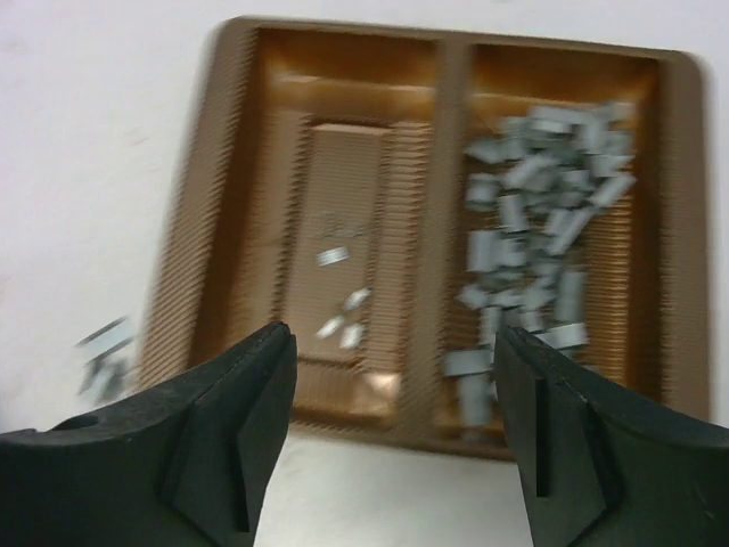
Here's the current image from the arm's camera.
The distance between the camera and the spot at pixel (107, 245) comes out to 29.1 cm.
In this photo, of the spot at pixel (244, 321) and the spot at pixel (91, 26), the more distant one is the spot at pixel (91, 26).
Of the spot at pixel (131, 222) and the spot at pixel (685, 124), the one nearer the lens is the spot at pixel (685, 124).
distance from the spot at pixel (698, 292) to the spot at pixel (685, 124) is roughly 8.1 cm
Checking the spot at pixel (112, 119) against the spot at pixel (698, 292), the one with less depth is the spot at pixel (698, 292).
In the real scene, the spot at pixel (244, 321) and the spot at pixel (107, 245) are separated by 9.7 cm, point to point.
